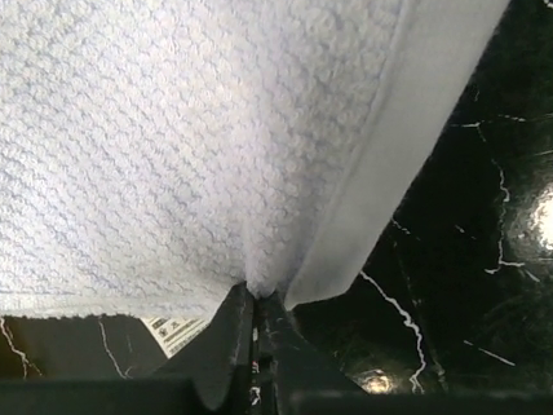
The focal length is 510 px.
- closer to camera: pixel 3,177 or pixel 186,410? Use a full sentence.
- Checking pixel 3,177 against pixel 186,410, the one with less depth is pixel 186,410.
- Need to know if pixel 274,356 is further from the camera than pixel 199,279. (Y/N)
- N.
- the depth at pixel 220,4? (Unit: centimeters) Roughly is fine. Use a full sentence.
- In camera coordinates, pixel 220,4 has a depth of 12 centimeters.
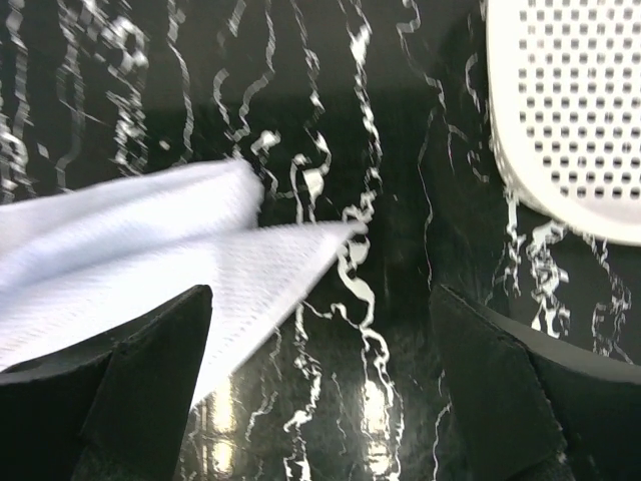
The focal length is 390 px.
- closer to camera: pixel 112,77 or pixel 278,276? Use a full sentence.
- Checking pixel 112,77 against pixel 278,276, the one with less depth is pixel 278,276.
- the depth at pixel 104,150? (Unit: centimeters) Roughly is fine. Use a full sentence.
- In camera coordinates, pixel 104,150 has a depth of 31 centimeters.
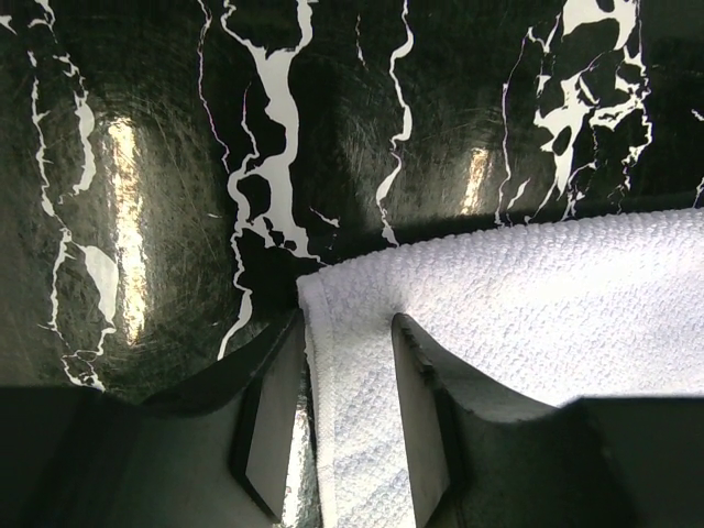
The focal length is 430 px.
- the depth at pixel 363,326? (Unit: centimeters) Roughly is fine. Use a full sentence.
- In camera coordinates, pixel 363,326 has a depth of 15 centimeters.
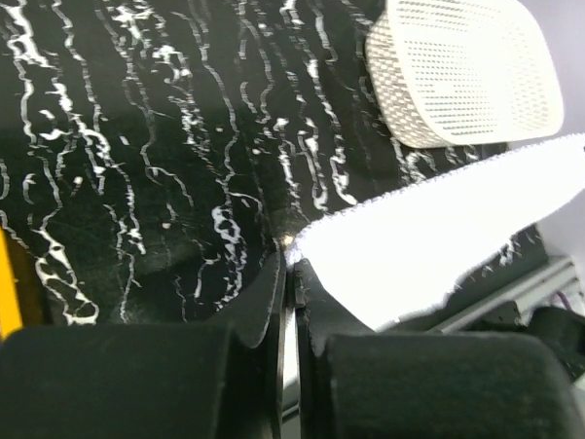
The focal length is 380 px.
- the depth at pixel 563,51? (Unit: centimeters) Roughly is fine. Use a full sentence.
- In camera coordinates, pixel 563,51 has a depth of 65 centimeters.
